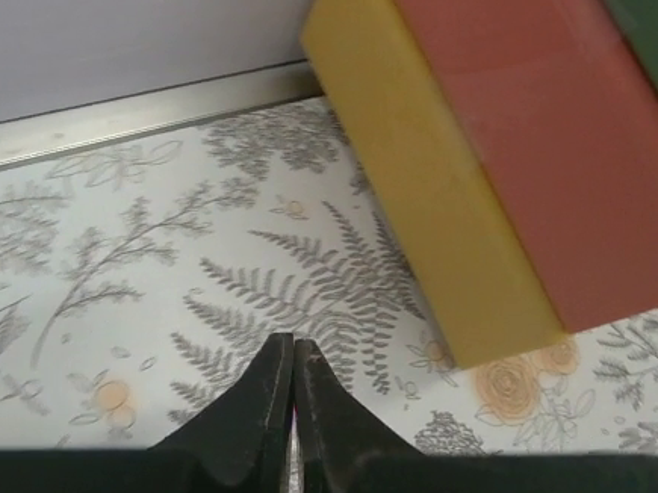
Question: Compared with the surface at (97,3), is the surface at (256,112) farther from the camera? (yes/no)
Answer: yes

Question: How far away does the surface at (545,303) sit from the point where this was shot in cm?
Answer: ~23.1 centimeters

Question: Which is more close to camera, the surface at (354,35) or the surface at (634,70)?
Answer: the surface at (634,70)

